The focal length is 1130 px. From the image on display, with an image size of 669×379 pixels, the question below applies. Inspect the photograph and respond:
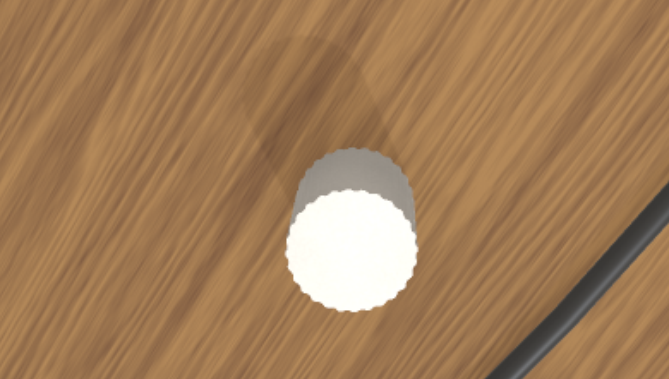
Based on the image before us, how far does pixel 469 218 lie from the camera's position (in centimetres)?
26.2

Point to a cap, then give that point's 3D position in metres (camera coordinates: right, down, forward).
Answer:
(352,230), at (0.004, 0.008, 0.232)

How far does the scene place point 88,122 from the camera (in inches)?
10.17

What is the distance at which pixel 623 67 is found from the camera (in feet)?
0.817

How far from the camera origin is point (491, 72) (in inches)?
9.87
